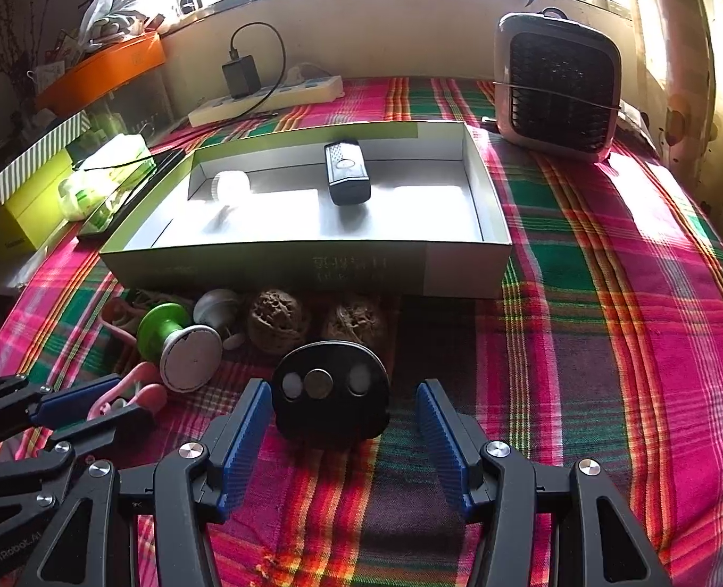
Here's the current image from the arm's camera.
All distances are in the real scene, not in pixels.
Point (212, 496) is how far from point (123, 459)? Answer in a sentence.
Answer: The actual distance between point (123, 459) and point (212, 496) is close to 0.104 m.
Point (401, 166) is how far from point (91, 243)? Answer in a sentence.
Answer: The actual distance between point (91, 243) and point (401, 166) is close to 0.320 m.
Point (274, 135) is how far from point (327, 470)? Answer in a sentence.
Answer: The actual distance between point (327, 470) and point (274, 135) is close to 0.250 m.
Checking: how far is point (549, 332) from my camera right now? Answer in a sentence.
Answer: Seen from the camera, point (549, 332) lies at a depth of 0.139 m.
